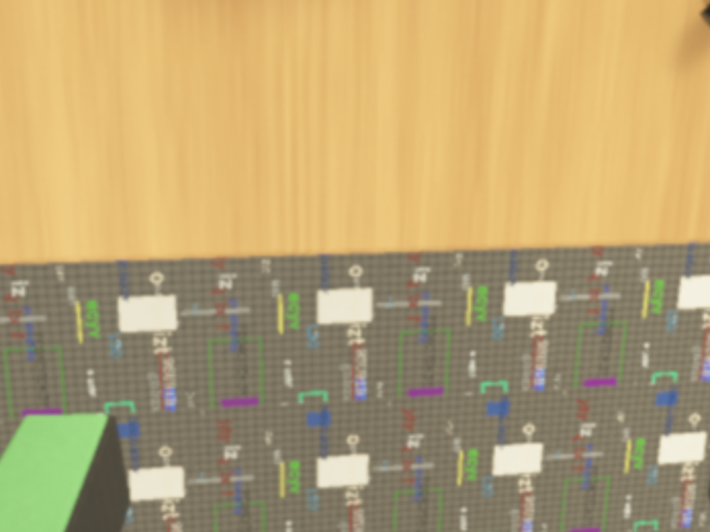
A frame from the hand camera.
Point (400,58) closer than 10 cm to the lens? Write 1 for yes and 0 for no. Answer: 0
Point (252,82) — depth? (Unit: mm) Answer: Estimated at 259 mm.
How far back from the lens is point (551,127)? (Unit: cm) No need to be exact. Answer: That's 27 cm.
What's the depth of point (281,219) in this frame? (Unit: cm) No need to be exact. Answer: Roughly 27 cm.
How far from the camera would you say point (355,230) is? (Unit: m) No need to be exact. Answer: It's 0.28 m away.
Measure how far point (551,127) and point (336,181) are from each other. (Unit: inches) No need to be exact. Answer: ~2 in
